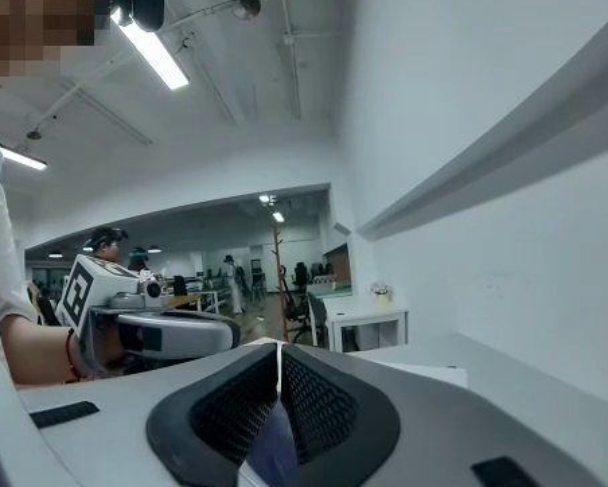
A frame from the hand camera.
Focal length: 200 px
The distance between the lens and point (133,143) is 2.51 meters.
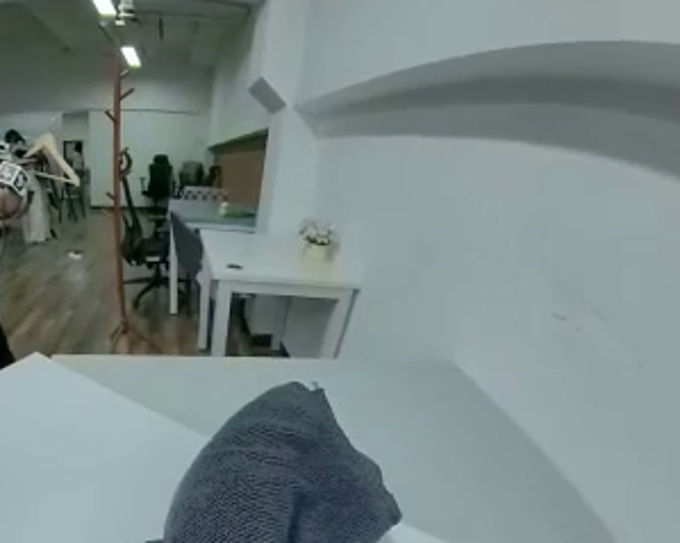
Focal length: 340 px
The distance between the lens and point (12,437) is 0.10 meters.
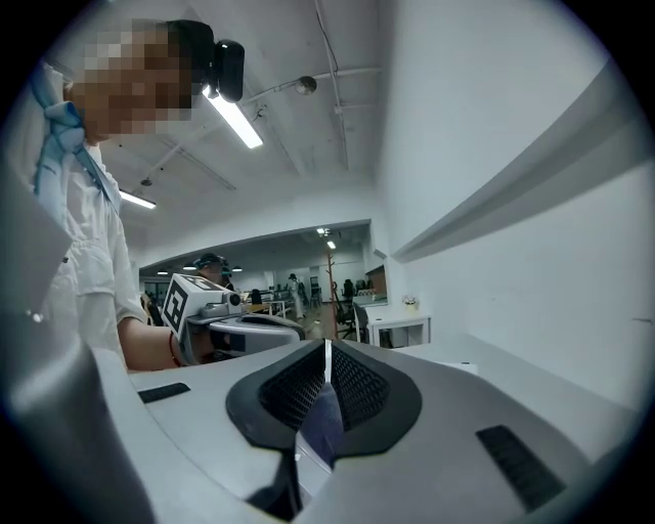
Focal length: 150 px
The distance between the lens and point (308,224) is 2.49 meters.
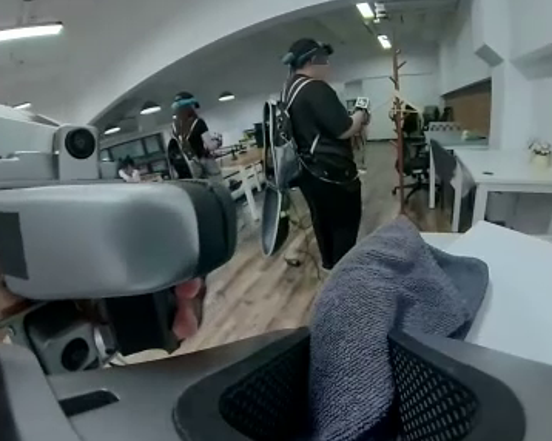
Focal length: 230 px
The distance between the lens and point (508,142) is 1.14 meters.
